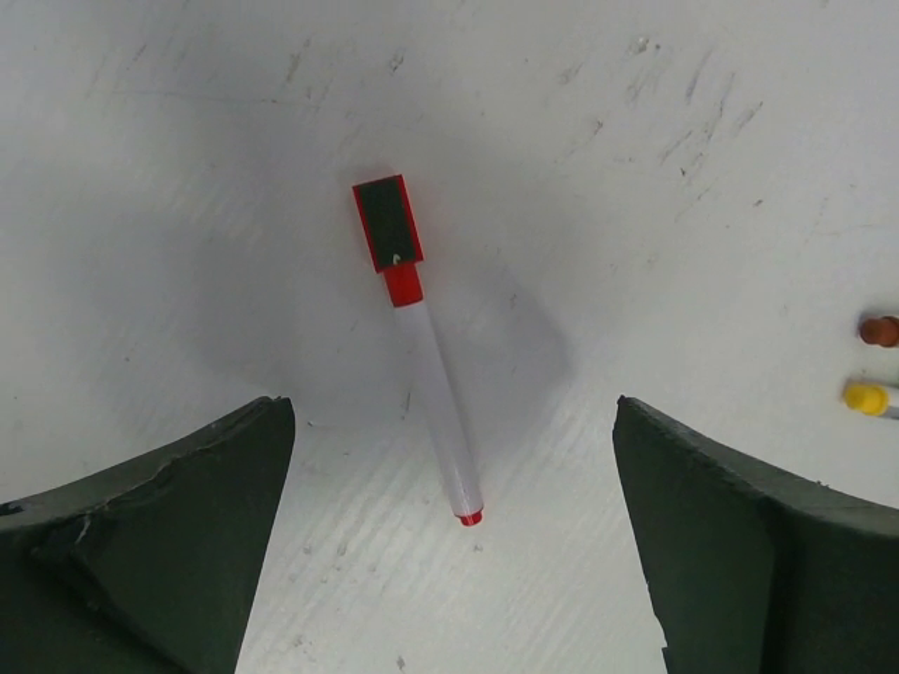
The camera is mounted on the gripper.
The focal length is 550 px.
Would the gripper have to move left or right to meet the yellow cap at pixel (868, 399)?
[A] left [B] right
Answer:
[B]
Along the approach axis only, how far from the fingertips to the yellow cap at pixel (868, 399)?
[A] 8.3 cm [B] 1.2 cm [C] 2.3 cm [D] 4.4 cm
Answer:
[C]
